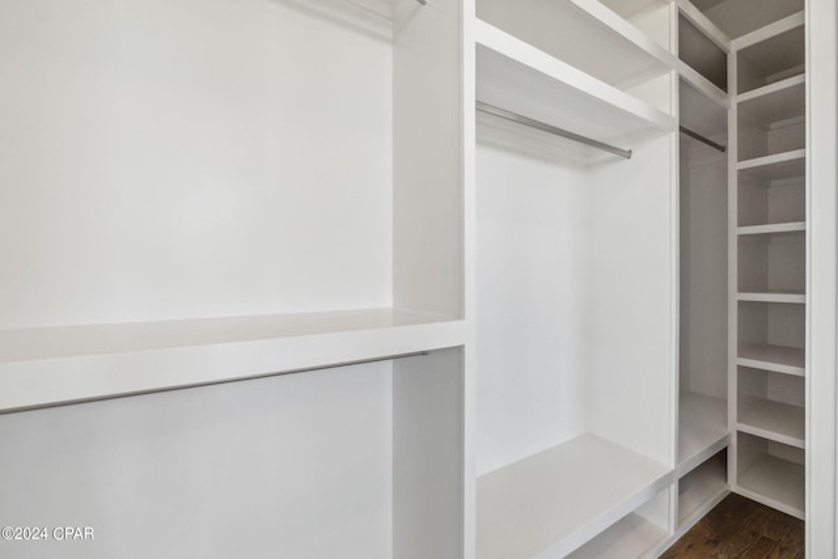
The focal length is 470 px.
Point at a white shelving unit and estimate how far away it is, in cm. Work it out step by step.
Pixel: (770, 262)
Endpoints: (770, 502), (790, 3)
Apparent size = sqrt((790 - 770)**2 + (502 - 3)**2) = 499 px
Actual size ~ 243.3 cm
Distance from the camera = focal length * actual size / apparent size = 470 * 243.3 / 499 = 229.2 cm
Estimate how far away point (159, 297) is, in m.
1.170
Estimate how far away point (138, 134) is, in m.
1.150
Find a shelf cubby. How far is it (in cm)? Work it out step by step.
Pixel: (771, 473)
Endpoints: (737, 433), (804, 509)
Apparent size = sqrt((804 - 737)**2 + (509 - 433)**2) = 101 px
Actual size ~ 48.1 cm
Distance from the camera = focal length * actual size / apparent size = 470 * 48.1 / 101 = 223.8 cm
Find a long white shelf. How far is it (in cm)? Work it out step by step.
Pixel: (558, 92)
Endpoints: (477, 55), (673, 131)
Apparent size = sqrt((673 - 477)**2 + (131 - 55)**2) = 210 px
Actual size ~ 69.8 cm
Distance from the camera = focal length * actual size / apparent size = 470 * 69.8 / 210 = 156.2 cm
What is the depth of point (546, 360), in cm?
201.1
